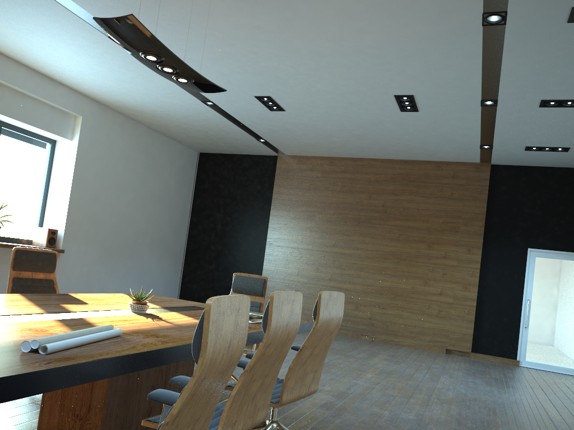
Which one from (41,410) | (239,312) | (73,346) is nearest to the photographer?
(239,312)

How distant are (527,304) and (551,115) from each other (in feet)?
12.6

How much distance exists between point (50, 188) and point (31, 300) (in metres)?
5.91

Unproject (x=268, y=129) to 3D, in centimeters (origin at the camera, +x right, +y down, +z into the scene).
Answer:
(-33, -200, 911)

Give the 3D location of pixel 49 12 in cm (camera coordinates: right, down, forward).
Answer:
(-264, -251, 552)

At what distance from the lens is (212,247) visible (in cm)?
1156

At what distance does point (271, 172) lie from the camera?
1122 centimetres

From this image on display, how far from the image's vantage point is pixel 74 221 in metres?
8.56

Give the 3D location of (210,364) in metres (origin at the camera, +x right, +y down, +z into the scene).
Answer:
(-0.23, 0.38, 1.50)

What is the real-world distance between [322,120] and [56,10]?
13.6ft

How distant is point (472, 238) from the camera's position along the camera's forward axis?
946 centimetres

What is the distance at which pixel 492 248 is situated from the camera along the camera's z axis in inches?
370

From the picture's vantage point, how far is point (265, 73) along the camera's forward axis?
6.47 m

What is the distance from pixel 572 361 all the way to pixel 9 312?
9103 millimetres

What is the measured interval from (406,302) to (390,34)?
594 centimetres

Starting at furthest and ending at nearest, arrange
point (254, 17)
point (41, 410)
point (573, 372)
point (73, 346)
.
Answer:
point (573, 372), point (254, 17), point (41, 410), point (73, 346)

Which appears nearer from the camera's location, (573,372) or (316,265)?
(573,372)

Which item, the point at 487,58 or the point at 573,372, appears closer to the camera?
the point at 487,58

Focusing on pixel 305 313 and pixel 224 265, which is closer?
pixel 305 313

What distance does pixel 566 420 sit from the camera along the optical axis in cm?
530

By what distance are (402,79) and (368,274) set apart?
4821 mm

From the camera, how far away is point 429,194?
9834mm

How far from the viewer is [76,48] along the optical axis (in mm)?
6482
